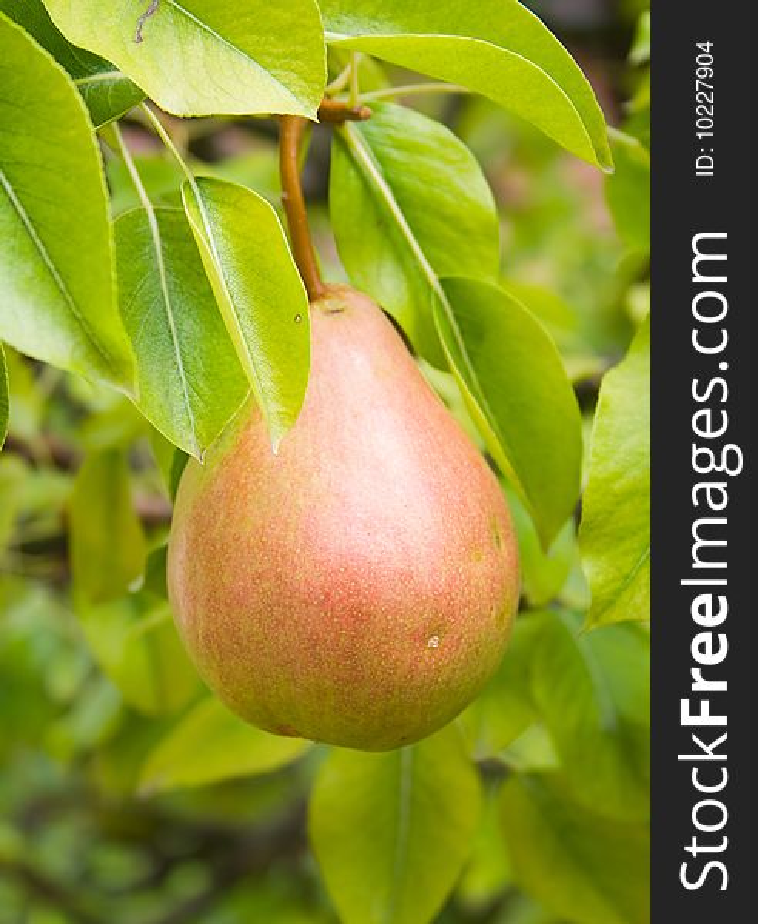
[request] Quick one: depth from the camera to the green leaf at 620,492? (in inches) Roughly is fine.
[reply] 18 in
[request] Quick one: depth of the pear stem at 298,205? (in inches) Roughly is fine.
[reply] 18 in
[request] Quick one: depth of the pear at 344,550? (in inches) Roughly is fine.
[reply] 16 in
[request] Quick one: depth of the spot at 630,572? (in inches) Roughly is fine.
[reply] 18 in
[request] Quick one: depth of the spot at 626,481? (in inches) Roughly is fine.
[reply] 18 in
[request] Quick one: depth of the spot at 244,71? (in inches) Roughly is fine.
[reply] 16 in
